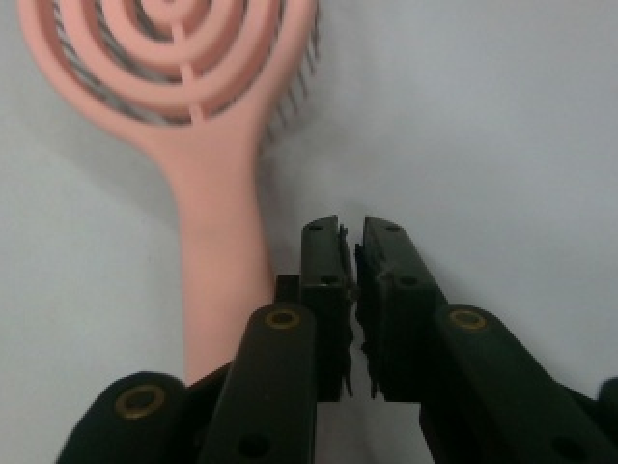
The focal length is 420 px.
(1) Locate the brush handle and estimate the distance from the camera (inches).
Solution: (219, 261), 3.2 inches
